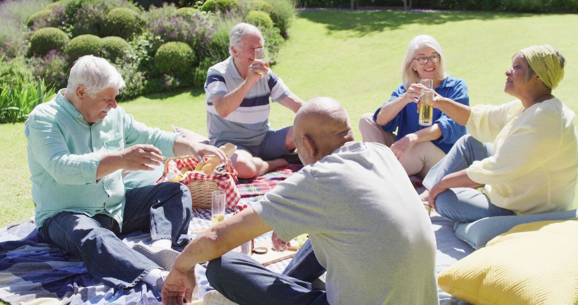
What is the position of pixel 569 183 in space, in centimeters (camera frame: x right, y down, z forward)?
(206, 23, 409)

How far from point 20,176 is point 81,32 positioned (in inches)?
320

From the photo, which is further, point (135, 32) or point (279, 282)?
point (135, 32)

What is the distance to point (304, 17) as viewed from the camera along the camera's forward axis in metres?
17.9

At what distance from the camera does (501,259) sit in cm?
334

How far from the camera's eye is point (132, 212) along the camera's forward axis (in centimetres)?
445

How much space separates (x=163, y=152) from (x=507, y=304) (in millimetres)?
2823

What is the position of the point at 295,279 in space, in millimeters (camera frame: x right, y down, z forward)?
(34, 695, 3039)

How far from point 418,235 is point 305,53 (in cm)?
1232

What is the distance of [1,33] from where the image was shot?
41.3ft

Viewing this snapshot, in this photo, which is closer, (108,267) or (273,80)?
(108,267)

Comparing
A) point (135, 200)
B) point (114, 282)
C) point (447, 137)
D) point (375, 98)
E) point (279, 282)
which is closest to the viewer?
point (279, 282)

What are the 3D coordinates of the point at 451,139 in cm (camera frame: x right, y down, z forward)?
(163, -13, 558)

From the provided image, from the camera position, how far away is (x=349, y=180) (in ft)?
8.02

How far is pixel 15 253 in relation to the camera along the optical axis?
13.4ft

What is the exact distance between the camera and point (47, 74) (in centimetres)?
1169

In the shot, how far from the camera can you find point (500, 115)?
4613mm

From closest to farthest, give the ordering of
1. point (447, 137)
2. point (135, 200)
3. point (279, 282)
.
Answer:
point (279, 282)
point (135, 200)
point (447, 137)

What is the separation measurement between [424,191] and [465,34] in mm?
11040

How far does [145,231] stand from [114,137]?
85 centimetres

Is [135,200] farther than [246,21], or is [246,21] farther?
[246,21]

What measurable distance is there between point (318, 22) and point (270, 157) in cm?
1187

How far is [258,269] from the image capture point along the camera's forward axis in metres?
2.87
